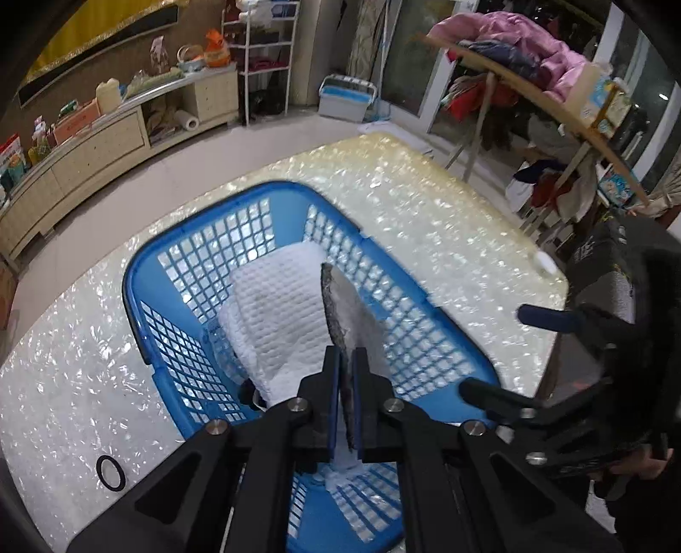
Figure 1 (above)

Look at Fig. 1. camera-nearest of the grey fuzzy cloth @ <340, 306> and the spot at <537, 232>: the grey fuzzy cloth @ <340, 306>
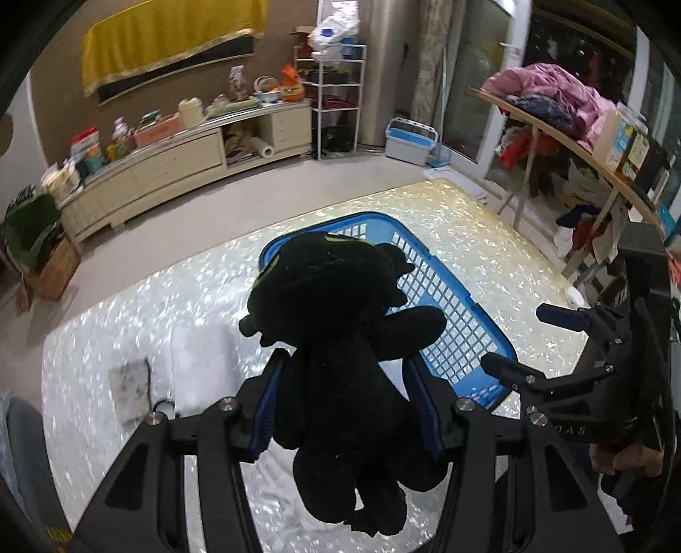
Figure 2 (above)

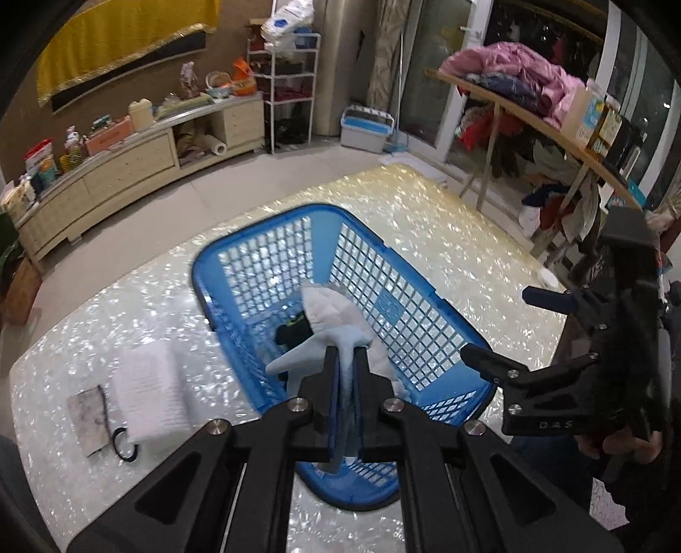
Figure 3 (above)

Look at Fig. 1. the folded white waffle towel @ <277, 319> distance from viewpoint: 175 millimeters
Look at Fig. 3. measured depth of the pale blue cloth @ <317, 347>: 121 millimeters
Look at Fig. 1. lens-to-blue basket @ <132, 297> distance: 133 millimeters
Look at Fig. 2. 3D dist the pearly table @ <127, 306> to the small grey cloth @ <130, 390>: 168 millimeters
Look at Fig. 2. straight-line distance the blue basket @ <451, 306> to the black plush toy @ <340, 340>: 209 millimeters
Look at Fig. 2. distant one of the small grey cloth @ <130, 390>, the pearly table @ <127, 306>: the pearly table
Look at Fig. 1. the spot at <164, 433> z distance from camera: 189 millimeters
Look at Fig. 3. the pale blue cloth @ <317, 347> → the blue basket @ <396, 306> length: 160 millimeters
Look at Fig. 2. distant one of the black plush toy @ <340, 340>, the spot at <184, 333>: the spot at <184, 333>
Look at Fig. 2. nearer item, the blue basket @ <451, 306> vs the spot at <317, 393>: the spot at <317, 393>
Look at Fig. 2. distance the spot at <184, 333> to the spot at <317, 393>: 286 millimeters
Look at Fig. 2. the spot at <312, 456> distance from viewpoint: 80 millimeters
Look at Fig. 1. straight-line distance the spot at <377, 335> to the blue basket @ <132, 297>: 162 millimeters
